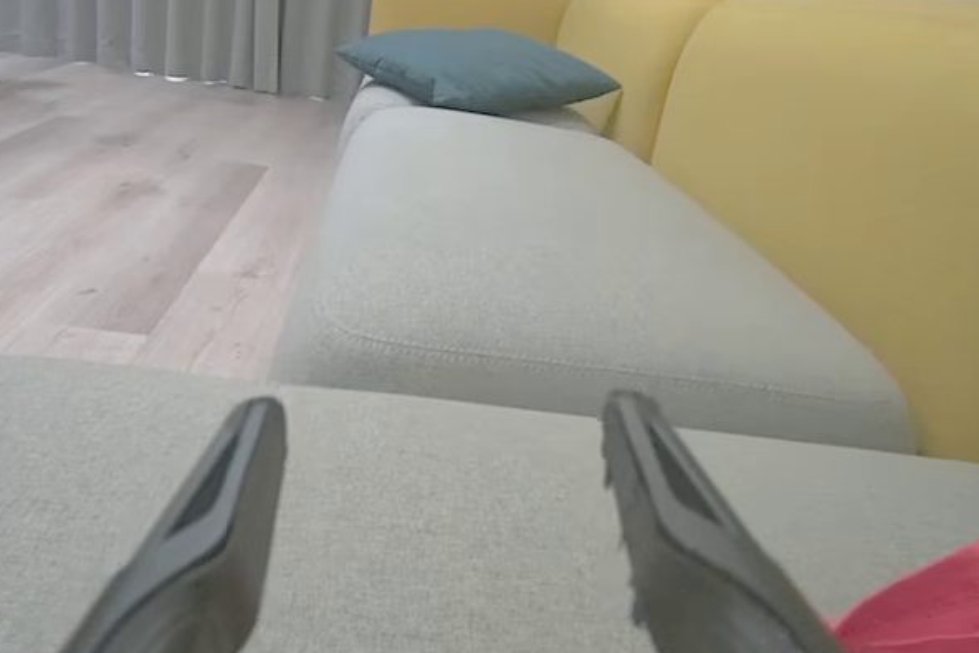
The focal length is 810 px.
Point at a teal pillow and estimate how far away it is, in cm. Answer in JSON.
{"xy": [473, 68], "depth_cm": 167.3}
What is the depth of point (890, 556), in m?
0.381
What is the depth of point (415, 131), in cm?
133.4
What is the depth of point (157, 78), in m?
3.508
